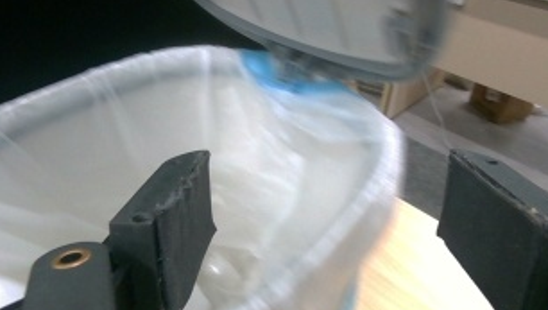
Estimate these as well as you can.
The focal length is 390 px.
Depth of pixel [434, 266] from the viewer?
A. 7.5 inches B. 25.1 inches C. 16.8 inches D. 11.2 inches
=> C. 16.8 inches
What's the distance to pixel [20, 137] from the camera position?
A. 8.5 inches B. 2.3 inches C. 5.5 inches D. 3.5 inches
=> A. 8.5 inches
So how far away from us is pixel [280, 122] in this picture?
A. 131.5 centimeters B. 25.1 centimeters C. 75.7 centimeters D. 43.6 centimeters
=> B. 25.1 centimeters
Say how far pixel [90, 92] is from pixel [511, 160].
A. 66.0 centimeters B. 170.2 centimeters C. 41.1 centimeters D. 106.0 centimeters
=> B. 170.2 centimeters
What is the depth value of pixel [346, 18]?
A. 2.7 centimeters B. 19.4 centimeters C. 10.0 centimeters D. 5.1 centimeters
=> B. 19.4 centimeters
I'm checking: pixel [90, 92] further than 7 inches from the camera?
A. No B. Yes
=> B. Yes
